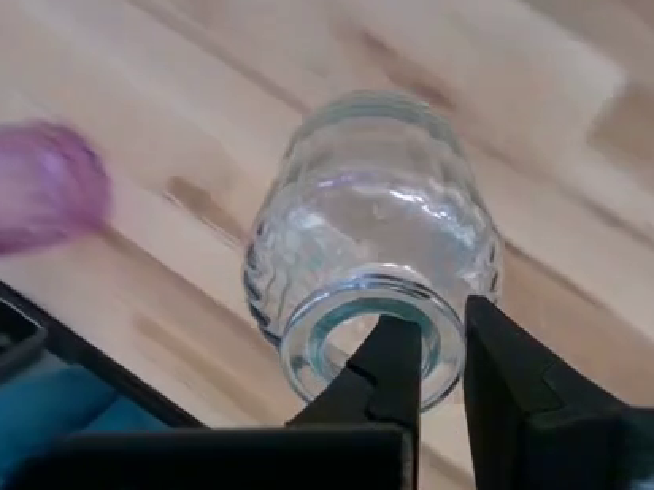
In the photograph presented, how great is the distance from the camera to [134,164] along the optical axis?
0.303 m

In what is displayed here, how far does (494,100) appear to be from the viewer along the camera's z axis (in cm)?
21.8

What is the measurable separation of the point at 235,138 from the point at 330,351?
19.4 cm

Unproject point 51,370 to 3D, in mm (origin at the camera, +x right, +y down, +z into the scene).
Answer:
(-180, 82, 363)

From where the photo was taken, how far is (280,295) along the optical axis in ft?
0.363

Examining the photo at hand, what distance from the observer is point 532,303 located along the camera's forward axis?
0.805 ft

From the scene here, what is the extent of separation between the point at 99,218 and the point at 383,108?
0.223 metres

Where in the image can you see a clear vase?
[370, 233]

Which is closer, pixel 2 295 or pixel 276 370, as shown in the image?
pixel 276 370

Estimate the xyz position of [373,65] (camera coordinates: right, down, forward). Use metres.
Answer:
(0.022, -0.082, 0.233)

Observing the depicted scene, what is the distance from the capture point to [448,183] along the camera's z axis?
0.371 ft

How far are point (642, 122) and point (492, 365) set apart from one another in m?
0.177

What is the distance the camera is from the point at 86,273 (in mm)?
349

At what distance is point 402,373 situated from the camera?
0.072 meters

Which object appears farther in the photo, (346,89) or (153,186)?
(153,186)

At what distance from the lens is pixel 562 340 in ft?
0.808

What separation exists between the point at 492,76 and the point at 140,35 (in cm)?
17.8

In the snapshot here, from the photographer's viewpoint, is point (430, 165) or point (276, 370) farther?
point (276, 370)
